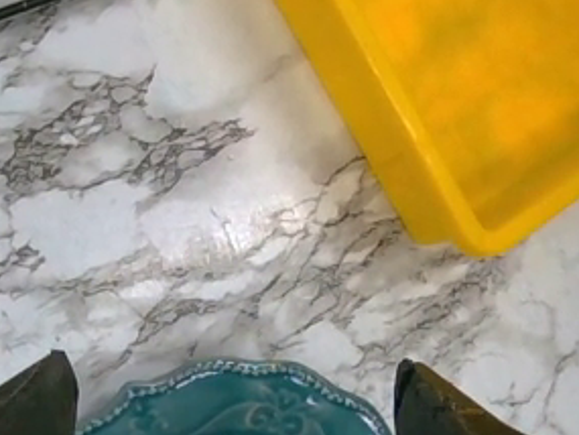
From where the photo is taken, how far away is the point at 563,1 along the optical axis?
1.672 ft

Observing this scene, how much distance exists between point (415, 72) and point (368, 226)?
0.095 m

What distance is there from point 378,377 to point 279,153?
0.410 feet

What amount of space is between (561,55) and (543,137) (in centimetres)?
5.7

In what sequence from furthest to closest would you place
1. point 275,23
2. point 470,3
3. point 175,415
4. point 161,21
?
point 470,3 → point 275,23 → point 161,21 → point 175,415

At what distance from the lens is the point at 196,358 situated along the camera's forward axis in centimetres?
36.9

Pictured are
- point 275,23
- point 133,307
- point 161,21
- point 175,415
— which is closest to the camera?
point 175,415

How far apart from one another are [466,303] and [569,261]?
0.079 m

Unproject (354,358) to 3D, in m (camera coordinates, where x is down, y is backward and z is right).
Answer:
(0.072, -0.402, 0.033)

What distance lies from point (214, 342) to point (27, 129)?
0.130 m

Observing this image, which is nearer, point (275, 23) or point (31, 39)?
point (31, 39)

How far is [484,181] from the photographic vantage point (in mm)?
456

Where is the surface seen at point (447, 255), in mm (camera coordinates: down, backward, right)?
(21, -438, 86)

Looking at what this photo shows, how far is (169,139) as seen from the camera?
1.274 feet

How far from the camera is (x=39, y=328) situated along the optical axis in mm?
344

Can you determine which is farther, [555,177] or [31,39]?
[555,177]

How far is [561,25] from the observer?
0.505 meters

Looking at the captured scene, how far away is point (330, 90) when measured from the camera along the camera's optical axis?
0.422 meters

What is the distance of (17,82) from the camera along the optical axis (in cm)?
36.4

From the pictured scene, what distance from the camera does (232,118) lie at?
404 mm

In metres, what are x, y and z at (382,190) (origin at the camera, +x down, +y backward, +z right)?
(-0.014, -0.429, 0.049)

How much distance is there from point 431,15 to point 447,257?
0.457ft

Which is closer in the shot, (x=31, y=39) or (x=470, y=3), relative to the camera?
(x=31, y=39)
